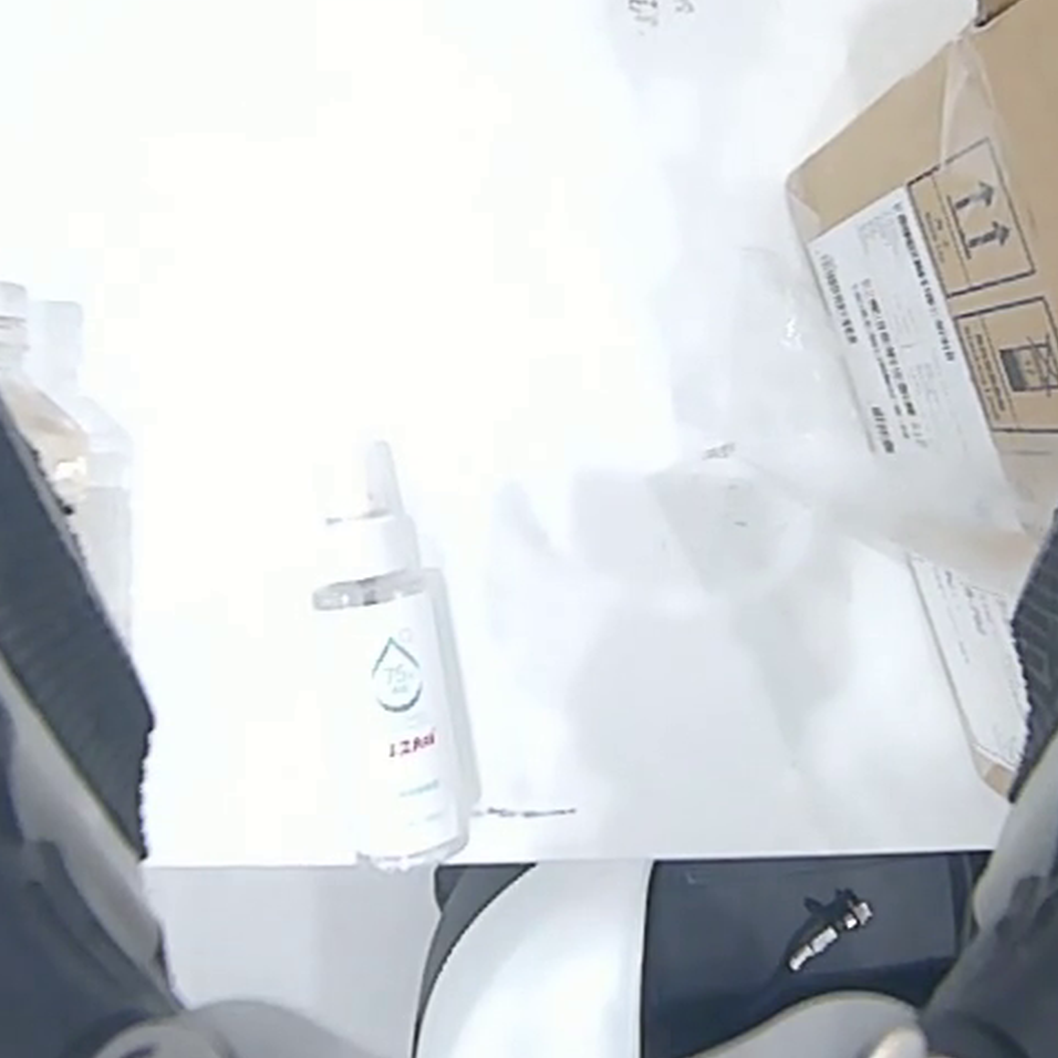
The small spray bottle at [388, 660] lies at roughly 336mm from the camera.
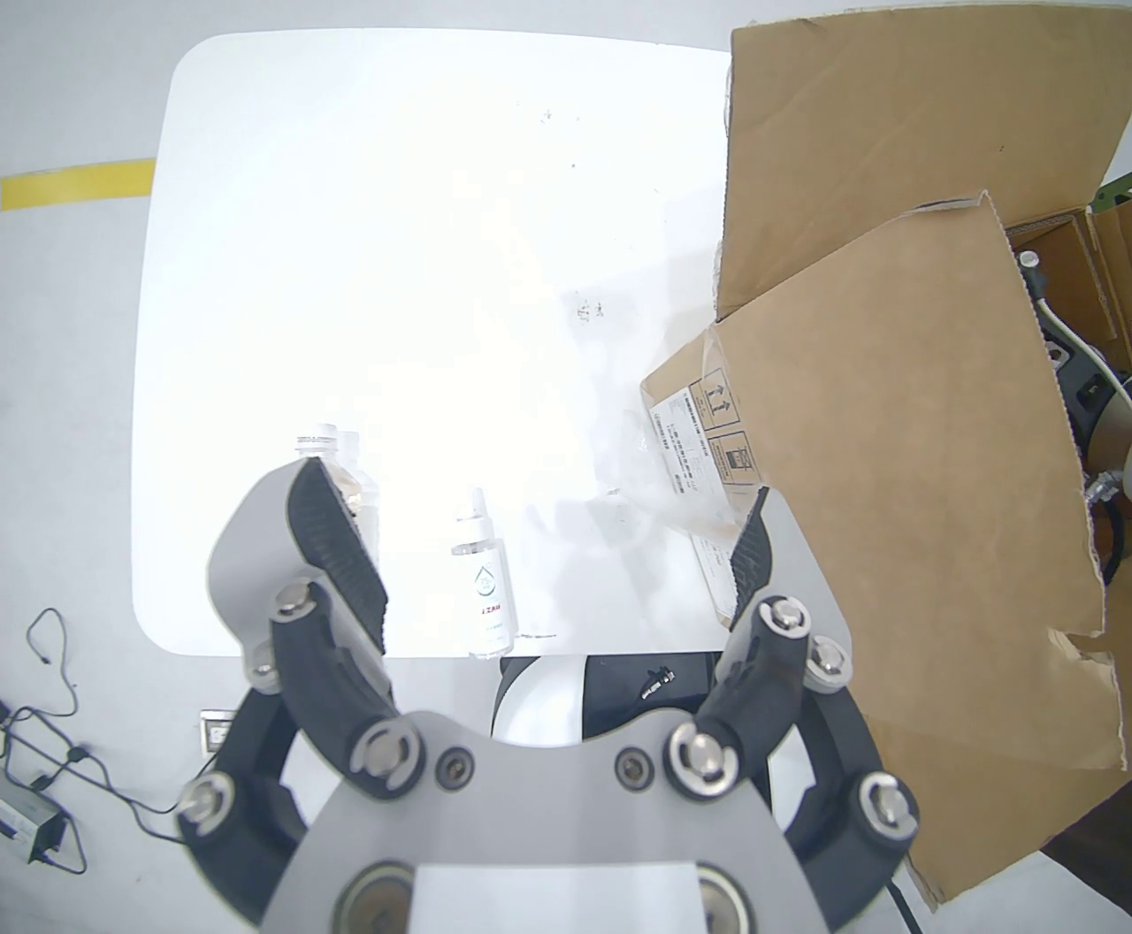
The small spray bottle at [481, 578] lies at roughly 336mm from the camera.
